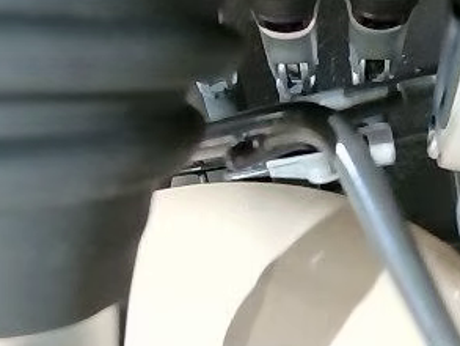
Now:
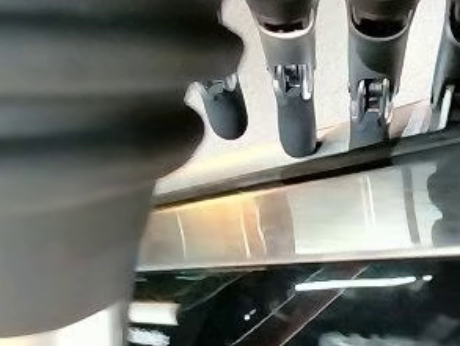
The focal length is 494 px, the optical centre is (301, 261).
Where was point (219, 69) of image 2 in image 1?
on the gripper
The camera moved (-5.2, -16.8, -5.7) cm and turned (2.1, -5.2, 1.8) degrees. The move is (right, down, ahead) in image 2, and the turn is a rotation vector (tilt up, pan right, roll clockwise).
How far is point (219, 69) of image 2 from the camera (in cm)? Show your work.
Same point in image 1: it moves with the camera, so can't triangulate
Depth by eye ≈ 6.0 cm
